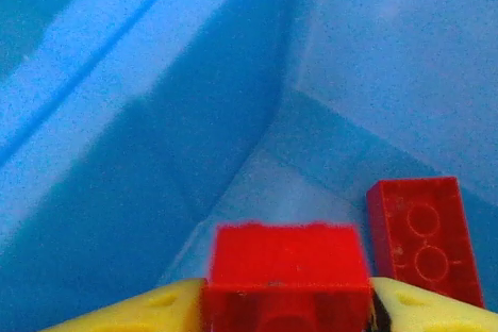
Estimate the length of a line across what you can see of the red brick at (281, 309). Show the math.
Actual size ≈ 3.1 cm
Edge pixels: (205, 309), (368, 309)
Size in the image = 368 - 205 = 163 px
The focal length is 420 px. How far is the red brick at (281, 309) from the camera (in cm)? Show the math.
Distance from the camera = focal length · actual size / size in the image = 420 · 3.1 / 163 = 8.0 cm
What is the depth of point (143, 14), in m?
0.08
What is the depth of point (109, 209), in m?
0.09
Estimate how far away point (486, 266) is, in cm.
17.3
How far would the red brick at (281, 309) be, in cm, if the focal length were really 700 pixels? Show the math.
Distance from the camera = focal length · actual size / size in the image = 700 · 3.1 / 163 = 13.3 cm
